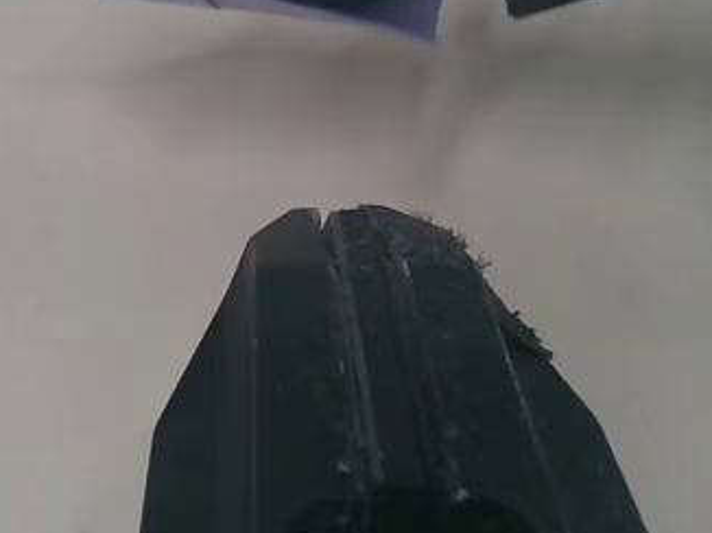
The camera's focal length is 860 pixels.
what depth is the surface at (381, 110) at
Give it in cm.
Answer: 30.4 centimetres
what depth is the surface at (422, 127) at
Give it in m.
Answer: 0.295 metres
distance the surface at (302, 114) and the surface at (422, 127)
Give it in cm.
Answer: 4.4 centimetres
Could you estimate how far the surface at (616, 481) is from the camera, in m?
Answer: 0.066 metres
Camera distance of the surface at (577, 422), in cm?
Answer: 6.8 centimetres
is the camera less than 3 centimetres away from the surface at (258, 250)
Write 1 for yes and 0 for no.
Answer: 0
